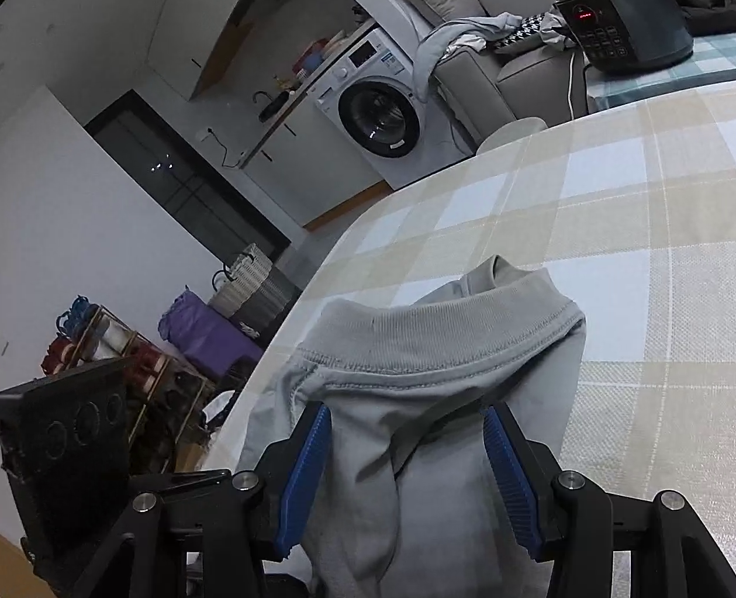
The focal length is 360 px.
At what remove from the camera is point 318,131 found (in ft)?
7.530

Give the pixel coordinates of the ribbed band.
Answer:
(438,339)

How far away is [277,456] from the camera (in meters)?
0.088

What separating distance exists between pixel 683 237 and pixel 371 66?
1927 millimetres

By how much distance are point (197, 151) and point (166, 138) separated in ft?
1.127

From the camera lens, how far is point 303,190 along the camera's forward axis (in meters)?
2.878

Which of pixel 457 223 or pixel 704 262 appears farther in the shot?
pixel 457 223

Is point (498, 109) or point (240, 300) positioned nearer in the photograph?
point (498, 109)

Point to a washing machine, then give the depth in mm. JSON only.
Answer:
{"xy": [377, 111], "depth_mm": 1883}

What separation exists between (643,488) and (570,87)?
1.414 metres

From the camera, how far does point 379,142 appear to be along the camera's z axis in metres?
1.984

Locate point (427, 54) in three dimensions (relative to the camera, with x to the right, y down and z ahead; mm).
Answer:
(222, -1065, 1260)

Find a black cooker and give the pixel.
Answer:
(625,31)

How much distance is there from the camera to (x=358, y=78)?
1721 millimetres

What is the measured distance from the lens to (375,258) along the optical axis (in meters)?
0.434

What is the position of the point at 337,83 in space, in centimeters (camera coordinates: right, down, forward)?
(-20.8, -126.3, 181.0)

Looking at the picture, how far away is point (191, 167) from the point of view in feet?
9.135

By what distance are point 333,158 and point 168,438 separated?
210.2 cm

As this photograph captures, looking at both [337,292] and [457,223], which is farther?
[337,292]

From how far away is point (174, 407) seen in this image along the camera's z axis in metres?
1.707
